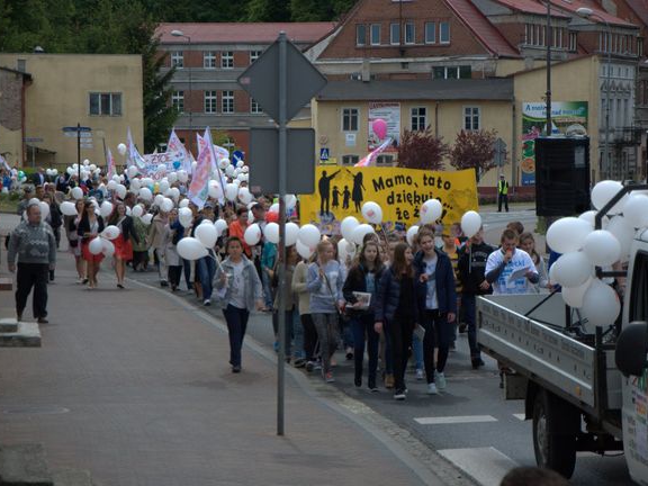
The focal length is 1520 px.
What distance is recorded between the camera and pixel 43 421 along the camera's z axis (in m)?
13.3

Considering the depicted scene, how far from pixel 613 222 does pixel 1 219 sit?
1593 inches

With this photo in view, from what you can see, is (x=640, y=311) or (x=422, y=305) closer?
(x=640, y=311)

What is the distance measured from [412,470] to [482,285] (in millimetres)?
6467

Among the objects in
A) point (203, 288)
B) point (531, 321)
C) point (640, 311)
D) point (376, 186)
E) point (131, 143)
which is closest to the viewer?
point (640, 311)

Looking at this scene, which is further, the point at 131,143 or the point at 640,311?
the point at 131,143

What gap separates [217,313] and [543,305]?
1204cm

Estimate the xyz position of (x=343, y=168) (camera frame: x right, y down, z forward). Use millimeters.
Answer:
(281, -1066, 21608)

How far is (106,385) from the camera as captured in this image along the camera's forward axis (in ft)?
51.9

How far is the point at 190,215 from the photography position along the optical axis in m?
27.3

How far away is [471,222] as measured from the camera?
18.5m

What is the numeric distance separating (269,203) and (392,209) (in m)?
4.33

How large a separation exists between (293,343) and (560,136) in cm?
652

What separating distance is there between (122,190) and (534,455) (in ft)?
82.2

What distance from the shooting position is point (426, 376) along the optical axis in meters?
15.7

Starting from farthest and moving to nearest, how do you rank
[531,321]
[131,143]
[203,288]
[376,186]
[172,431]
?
[131,143], [203,288], [376,186], [172,431], [531,321]

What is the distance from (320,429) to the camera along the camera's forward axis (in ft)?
43.3

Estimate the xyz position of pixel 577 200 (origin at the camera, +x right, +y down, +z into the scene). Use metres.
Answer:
(2.05, -0.34, 12.25)

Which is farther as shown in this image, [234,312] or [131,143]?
[131,143]

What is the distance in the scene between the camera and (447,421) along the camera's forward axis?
14.0m

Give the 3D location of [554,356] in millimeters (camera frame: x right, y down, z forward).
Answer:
(1574, 774, 10366)

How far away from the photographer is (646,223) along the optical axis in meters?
9.89

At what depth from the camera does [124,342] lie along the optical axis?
19.7m
